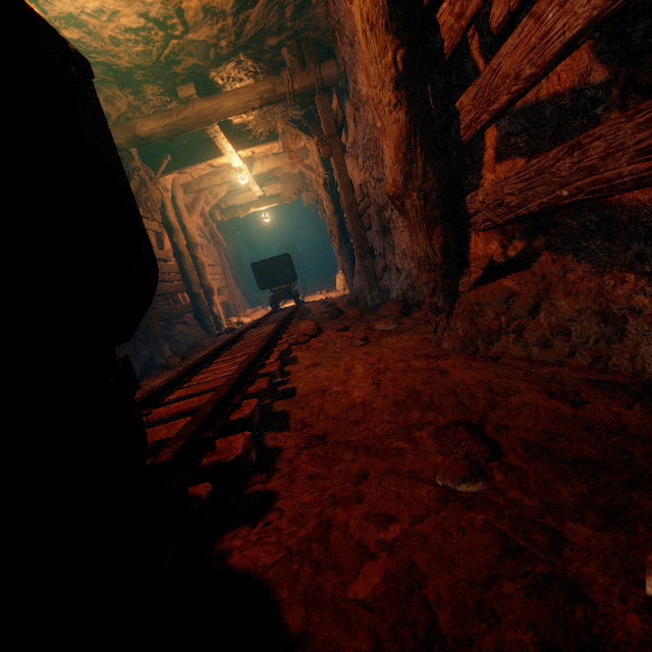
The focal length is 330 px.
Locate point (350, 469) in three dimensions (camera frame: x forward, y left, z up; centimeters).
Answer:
(139, -11, -61)

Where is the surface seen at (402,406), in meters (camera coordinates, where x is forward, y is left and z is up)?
(1.80, -0.42, -0.45)

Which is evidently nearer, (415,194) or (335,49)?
(415,194)

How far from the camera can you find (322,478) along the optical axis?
1.37 meters

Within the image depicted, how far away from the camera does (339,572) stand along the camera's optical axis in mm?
802

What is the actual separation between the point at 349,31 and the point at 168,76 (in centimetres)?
282

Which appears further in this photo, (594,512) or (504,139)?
(504,139)

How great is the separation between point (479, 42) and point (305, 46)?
15.3ft

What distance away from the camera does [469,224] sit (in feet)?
7.14

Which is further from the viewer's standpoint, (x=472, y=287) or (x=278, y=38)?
(x=278, y=38)

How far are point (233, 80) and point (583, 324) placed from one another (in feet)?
22.5

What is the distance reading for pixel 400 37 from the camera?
2.01 metres

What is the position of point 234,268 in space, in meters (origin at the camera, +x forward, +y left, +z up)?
(14.88, 4.16, 2.63)

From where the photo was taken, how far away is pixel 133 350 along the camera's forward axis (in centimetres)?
610

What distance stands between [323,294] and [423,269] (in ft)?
29.8

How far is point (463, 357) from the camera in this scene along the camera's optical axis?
214 centimetres

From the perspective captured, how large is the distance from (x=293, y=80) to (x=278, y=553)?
6.19m

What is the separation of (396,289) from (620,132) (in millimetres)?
4285

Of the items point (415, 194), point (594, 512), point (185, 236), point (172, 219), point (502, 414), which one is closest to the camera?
point (594, 512)

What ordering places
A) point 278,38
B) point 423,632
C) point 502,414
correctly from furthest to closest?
point 278,38
point 502,414
point 423,632

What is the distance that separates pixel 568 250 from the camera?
1669mm

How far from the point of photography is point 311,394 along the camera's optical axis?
92.1 inches

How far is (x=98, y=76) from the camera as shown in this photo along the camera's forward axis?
4844mm
